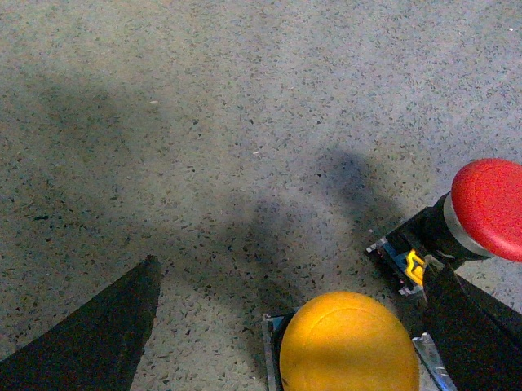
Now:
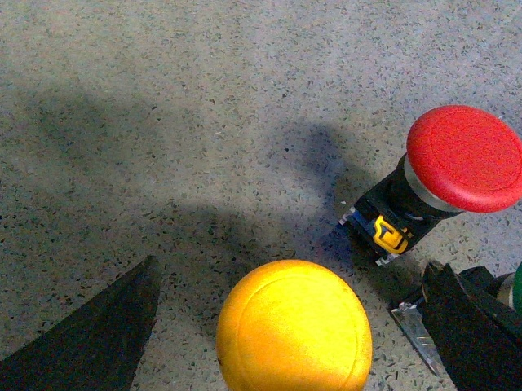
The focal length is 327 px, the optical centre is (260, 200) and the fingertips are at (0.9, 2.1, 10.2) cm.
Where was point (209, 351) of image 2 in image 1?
[239, 364]
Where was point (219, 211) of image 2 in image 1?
[254, 229]
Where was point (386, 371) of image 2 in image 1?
out of view
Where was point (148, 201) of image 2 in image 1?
[186, 213]
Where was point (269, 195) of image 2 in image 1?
[301, 217]
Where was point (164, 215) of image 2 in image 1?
[201, 228]
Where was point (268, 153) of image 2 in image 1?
[302, 177]
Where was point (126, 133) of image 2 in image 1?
[168, 145]
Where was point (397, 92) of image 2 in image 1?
[425, 128]
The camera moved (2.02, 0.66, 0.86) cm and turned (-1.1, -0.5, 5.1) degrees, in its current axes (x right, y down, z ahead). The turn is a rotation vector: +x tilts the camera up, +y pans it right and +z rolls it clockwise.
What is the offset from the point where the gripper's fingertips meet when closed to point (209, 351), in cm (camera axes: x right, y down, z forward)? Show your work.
Same point in image 1: (239, 364)
Lens distortion: small
With the camera's turn undone = (239, 364) rotated by (1.1, 0.5, -5.1) degrees = (256, 357)
Shift in x = 256 - 209 = 47 px
Pixels from centre = 256 - 260 = -4 px
Depth = (focal length * move right - pixels from centre * move ahead) / shift = (327 * 2.02 - (-4) * 0.86) / 47 = (660.54 - (-3.44)) / 47 = 663.98 / 47 = 14.1 cm
Right of the camera = (x - centre x) * depth / focal length = (209 - 260) * 14.1 / 327 = -2.2 cm
Down from the camera = (y - centre y) * depth / focal length = (351 - 200) * 14.1 / 327 = 6.5 cm
From the fingertips = (right, down, depth) - fingertips = (-2.2, 6.5, 14.1) - (0.9, 2.1, 10.2) = (-3.1, 4.4, 3.9) cm
Between the fingers? no
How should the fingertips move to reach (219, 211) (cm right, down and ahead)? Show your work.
Same point in image 1: (254, 229)
Lens distortion: small
With the camera's turn undone = (254, 229) rotated by (1.1, 0.5, -5.1) degrees = (259, 223)
Shift in x = 259 - 219 = 40 px
Pixels from centre = 259 - 260 = -1 px
Depth = (focal length * move right - pixels from centre * move ahead) / shift = (327 * 2.02 - (-1) * 0.86) / 40 = (660.54 - (-0.86)) / 40 = 661.4 / 40 = 16.5 cm
Right of the camera = (x - centre x) * depth / focal length = (219 - 260) * 16.5 / 327 = -2.1 cm
Down from the camera = (y - centre y) * depth / focal length = (211 - 200) * 16.5 / 327 = 0.6 cm
From the fingertips = (right, down, depth) - fingertips = (-2.1, 0.6, 16.5) - (0.9, 2.1, 10.2) = (-3.0, -1.5, 6.3) cm
Between the fingers? no
